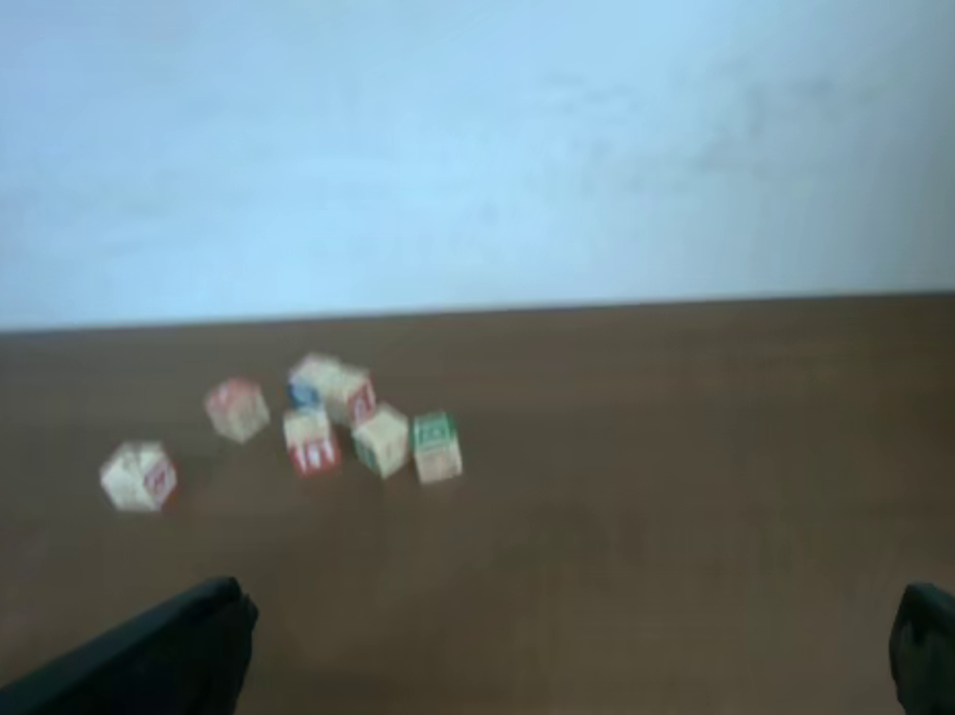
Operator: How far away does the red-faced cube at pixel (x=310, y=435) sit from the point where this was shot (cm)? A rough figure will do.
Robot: 47 cm
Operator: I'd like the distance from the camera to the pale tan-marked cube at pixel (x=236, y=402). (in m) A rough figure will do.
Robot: 0.51 m
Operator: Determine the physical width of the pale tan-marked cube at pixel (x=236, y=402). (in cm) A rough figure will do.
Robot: 4 cm
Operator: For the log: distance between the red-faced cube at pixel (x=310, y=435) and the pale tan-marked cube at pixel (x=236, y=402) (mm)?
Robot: 83 mm
